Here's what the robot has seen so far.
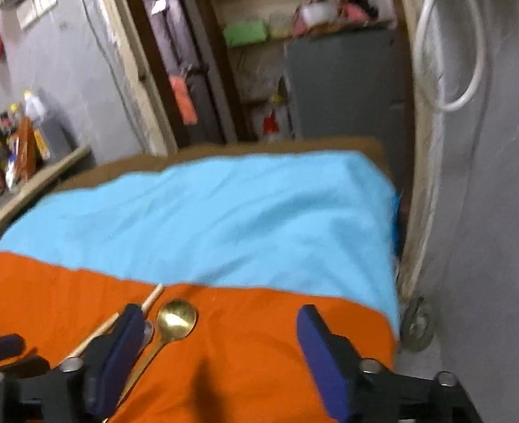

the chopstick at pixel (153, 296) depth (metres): 0.185
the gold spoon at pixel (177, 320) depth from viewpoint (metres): 0.165
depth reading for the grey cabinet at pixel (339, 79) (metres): 0.890
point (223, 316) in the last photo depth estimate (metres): 0.165
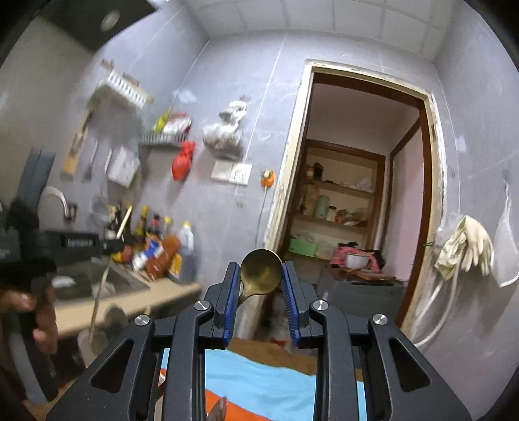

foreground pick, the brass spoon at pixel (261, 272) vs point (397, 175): brass spoon at pixel (261, 272)
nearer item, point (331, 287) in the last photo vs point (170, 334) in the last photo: point (170, 334) in the last photo
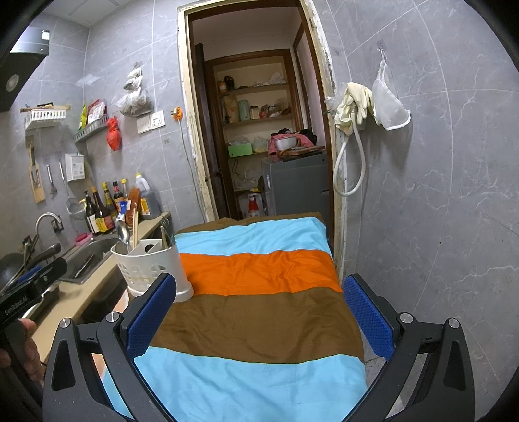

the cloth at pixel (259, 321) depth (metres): 0.311
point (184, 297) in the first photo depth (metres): 0.182
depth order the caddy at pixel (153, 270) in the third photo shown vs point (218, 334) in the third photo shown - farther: caddy at pixel (153, 270) in the third photo shown
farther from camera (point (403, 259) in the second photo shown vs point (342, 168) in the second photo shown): point (342, 168) in the second photo shown
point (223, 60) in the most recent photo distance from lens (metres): 1.711
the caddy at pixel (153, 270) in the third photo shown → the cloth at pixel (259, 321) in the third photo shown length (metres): 0.232
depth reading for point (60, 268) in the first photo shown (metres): 0.227
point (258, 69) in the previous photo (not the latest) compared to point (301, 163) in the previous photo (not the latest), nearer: point (258, 69) in the previous photo (not the latest)
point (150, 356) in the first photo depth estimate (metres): 0.150
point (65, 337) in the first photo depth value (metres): 0.160
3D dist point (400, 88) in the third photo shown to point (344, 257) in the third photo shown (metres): 0.990
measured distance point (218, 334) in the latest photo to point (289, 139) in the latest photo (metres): 1.533
